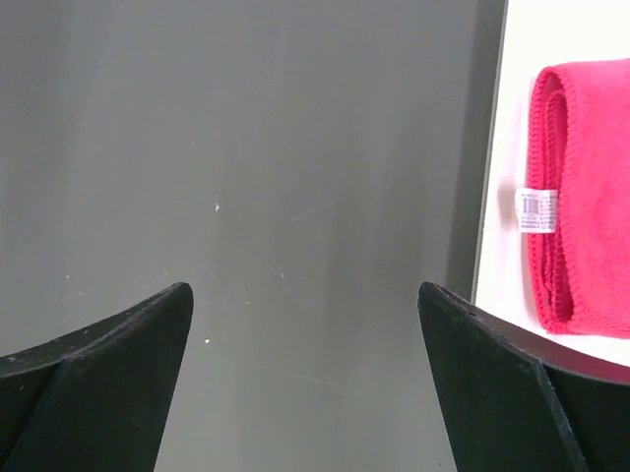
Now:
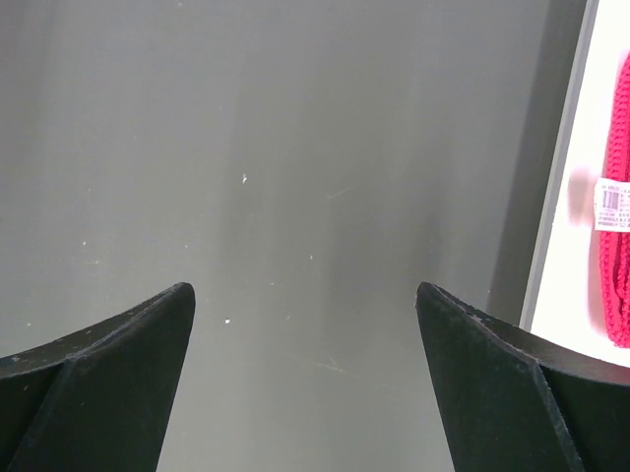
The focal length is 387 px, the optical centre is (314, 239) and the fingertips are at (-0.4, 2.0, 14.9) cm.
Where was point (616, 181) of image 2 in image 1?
[535, 189]
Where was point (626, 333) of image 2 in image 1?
[556, 321]
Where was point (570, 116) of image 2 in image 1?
[492, 132]
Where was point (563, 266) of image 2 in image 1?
[498, 266]
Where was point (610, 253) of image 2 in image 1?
[537, 252]
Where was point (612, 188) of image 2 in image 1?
[531, 195]
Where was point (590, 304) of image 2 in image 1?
[525, 297]
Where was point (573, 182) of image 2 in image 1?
[501, 192]
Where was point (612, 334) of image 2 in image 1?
[544, 323]
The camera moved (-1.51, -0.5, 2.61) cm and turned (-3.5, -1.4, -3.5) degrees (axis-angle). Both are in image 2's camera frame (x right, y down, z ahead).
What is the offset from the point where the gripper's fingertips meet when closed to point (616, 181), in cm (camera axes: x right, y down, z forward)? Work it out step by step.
Same point in image 1: (535, 189)
Lens distortion: small
With the camera's turn undone = (535, 189) rotated by (3.5, 1.4, 3.5) degrees = (553, 178)
Parallax in x = 553 - 616 = -63 px
Pixels from centre = 553 - 314 = 239 px
Depth = (focal length · move right - pixels from centre · move ahead) / parallax = (387 · (-1.51) - 239 · 2.61) / (-63) = (-584.37 - 623.79) / (-63) = -1208.16 / (-63) = 19.2 cm
Right of the camera ≈ 15.2 cm
Down from the camera ≈ -2.9 cm
From the fingertips = (right, down, depth) - fingertips = (15.2, -2.9, 19.2) - (-0.4, 2.0, 14.9) = (15.6, -4.9, 4.3) cm
Would closing now pinch that exact spot? no
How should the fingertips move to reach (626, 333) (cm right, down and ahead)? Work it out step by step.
Same point in image 1: (556, 321)
Lens distortion: small
With the camera's turn undone = (556, 321) rotated by (3.5, 1.4, 3.5) degrees = (561, 313)
Parallax in x = 561 - 626 = -65 px
Pixels from centre = 561 - 314 = 247 px
Depth = (focal length · move right - pixels from centre · move ahead) / parallax = (387 · (-1.51) - 247 · 2.61) / (-65) = (-584.37 - 644.67) / (-65) = -1229.04 / (-65) = 18.9 cm
Right of the camera ≈ 15.5 cm
Down from the camera ≈ 4.7 cm
From the fingertips = (right, down, depth) - fingertips = (15.5, 4.7, 18.9) - (-0.4, 2.0, 14.9) = (15.9, 2.7, 4.0) cm
Would closing now pinch that exact spot? no
